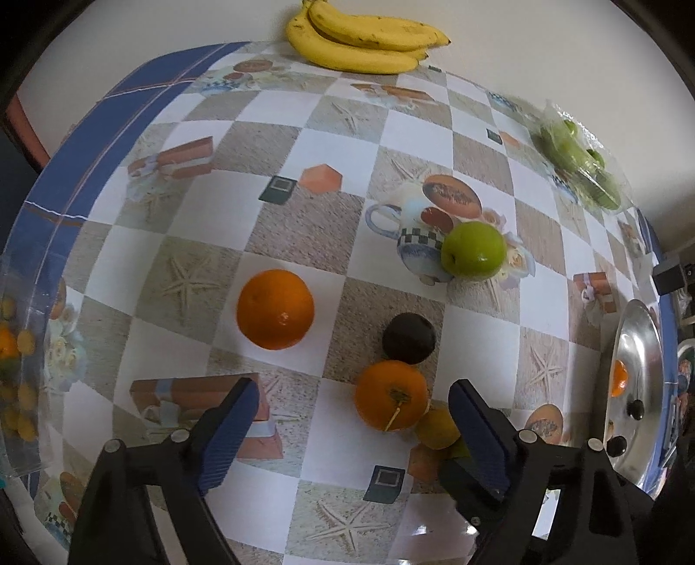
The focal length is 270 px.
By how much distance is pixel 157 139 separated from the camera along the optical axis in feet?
0.548

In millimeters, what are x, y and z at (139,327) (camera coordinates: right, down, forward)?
(-136, 14, 131)

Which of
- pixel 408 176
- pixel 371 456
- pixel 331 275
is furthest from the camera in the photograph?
pixel 408 176

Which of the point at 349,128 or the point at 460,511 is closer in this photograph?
the point at 460,511

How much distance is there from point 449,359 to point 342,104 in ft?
0.778

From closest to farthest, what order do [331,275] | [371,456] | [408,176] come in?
[371,456]
[331,275]
[408,176]

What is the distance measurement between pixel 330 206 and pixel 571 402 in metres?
0.251

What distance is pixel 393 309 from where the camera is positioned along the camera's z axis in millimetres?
158

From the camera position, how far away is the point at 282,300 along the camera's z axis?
0.117 meters

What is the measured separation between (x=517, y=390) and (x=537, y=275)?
9.7 cm

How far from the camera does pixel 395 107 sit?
208 millimetres

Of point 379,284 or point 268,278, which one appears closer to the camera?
point 268,278

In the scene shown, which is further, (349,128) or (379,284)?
(349,128)

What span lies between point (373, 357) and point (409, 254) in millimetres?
70

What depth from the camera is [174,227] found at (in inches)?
5.91

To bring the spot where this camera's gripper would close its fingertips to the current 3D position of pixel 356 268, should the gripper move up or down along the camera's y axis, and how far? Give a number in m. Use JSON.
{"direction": "up", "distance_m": 0.058}

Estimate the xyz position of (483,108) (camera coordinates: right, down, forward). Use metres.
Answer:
(0.170, -0.255, 0.243)

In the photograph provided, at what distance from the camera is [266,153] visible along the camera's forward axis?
17.4 cm

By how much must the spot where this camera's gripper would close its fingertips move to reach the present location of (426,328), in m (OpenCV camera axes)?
(0.039, -0.023, 0.006)

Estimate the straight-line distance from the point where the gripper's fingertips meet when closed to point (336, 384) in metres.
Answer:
0.016

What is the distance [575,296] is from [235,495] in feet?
1.014

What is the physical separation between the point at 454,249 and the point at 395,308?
50 millimetres

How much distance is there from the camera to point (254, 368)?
0.451 ft

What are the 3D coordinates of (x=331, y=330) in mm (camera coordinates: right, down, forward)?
(-12, 14, 149)

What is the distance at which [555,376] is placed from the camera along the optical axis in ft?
0.536

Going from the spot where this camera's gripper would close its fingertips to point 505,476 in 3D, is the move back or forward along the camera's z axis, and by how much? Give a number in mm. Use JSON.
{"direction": "back", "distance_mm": 71}

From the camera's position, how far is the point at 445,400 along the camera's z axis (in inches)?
5.82
